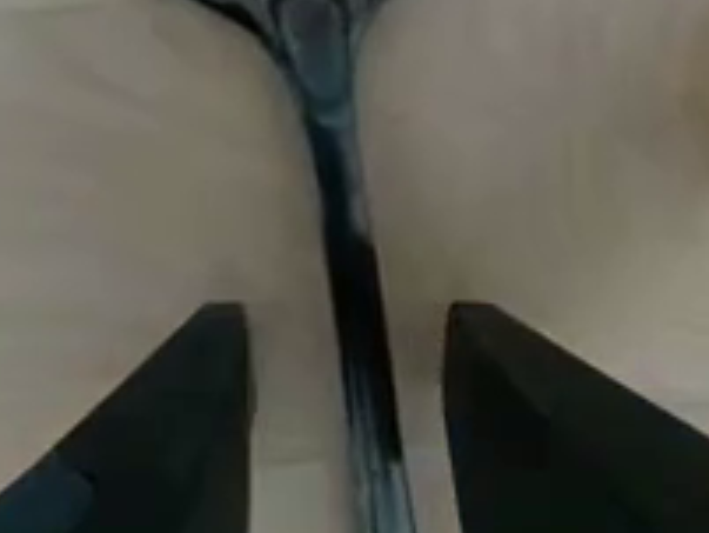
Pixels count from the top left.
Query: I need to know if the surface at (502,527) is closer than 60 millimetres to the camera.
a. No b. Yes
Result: a
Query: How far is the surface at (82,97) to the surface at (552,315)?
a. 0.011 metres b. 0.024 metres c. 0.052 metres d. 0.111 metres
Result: c
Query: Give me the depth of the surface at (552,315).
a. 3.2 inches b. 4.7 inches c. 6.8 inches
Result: b
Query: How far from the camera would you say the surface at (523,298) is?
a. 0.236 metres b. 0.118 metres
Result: b
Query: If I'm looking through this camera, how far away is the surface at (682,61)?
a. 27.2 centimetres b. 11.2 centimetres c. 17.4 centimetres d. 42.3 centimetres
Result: b
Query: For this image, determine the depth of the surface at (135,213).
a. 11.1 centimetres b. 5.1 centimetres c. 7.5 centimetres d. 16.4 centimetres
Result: a
